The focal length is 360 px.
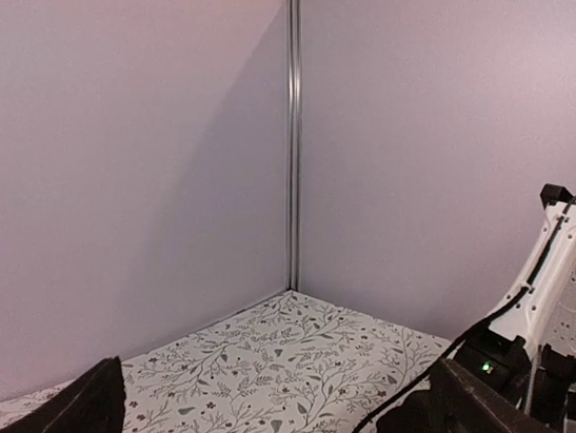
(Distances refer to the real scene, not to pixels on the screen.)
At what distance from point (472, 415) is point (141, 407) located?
0.637 metres

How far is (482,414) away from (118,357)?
783 millimetres

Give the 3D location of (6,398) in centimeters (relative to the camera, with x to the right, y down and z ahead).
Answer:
(-53.2, 35.8, 48.1)

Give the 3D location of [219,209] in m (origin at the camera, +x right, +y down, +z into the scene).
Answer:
(-0.166, -0.018, 0.863)

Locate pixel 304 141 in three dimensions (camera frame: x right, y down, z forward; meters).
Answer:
(0.049, -0.216, 1.025)

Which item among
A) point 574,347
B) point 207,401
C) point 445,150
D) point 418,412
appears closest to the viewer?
point 418,412

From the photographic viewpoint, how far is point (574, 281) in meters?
0.396

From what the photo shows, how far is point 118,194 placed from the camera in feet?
2.136

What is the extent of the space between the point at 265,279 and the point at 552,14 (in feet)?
3.327

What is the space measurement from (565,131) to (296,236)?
791mm

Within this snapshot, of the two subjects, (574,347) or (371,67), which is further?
(371,67)

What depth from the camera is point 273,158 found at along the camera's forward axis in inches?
39.08

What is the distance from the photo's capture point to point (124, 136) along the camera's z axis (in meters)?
0.641

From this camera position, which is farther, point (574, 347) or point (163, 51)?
point (163, 51)

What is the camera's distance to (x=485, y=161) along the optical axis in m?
0.722

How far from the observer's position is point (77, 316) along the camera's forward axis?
0.604 metres

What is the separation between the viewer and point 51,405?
64mm

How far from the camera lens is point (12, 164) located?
0.476 m

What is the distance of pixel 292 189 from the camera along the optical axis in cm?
106.0

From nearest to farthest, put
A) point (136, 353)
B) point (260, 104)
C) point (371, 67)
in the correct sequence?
point (136, 353)
point (371, 67)
point (260, 104)

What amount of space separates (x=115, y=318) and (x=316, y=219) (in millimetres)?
614

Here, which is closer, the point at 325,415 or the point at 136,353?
the point at 325,415

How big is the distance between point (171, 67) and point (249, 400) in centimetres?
68.2
